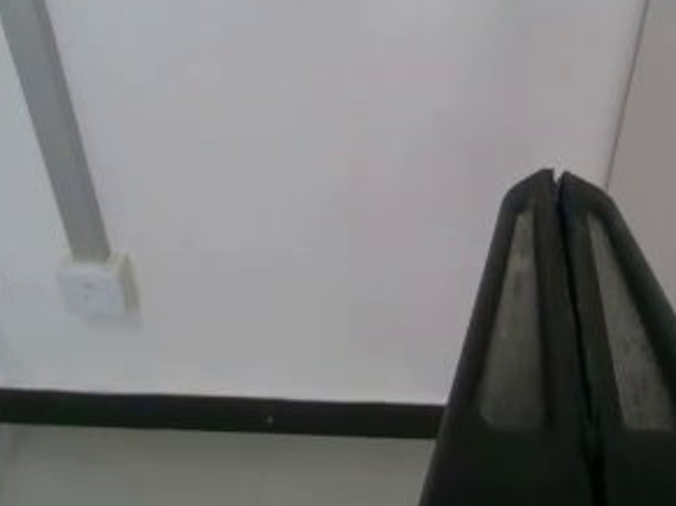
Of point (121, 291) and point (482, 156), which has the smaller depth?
I'd say point (482, 156).

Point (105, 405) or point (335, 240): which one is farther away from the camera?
Probably point (105, 405).

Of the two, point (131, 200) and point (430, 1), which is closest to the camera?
Should be point (430, 1).

